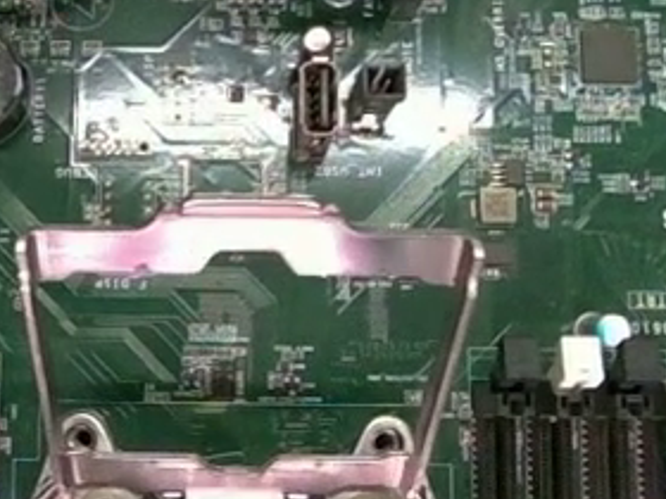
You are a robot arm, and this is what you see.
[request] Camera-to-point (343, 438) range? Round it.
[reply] 17 centimeters
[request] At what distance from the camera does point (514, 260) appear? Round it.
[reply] 18 centimeters
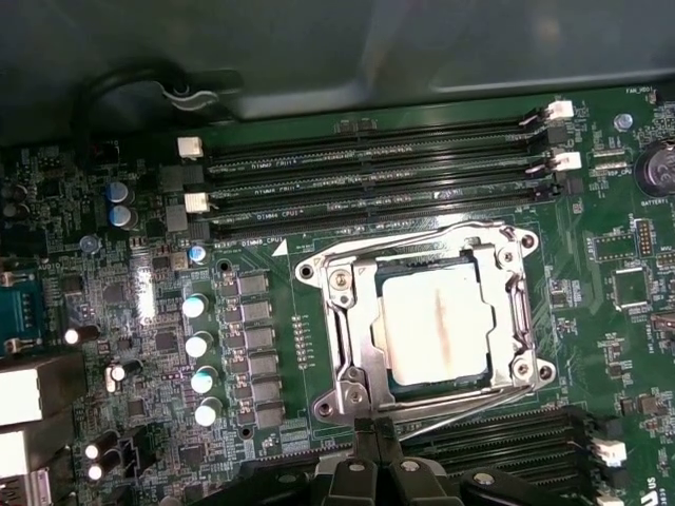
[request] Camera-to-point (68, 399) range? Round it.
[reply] 15 centimeters
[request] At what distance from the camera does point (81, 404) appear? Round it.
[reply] 16 centimeters
